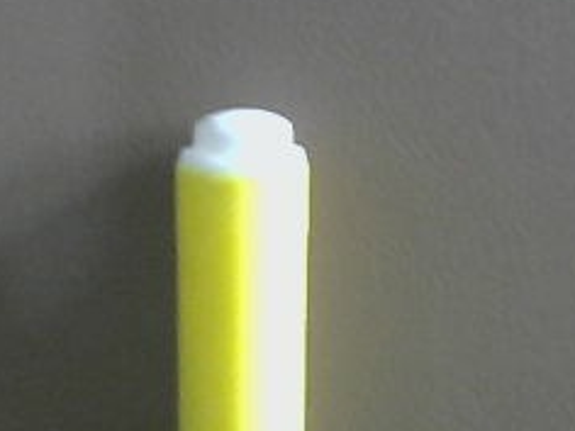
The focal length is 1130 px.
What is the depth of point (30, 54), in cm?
14.3
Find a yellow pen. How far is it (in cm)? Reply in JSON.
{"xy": [244, 166], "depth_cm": 13.2}
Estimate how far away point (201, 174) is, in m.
0.133
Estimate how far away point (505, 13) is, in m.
0.144
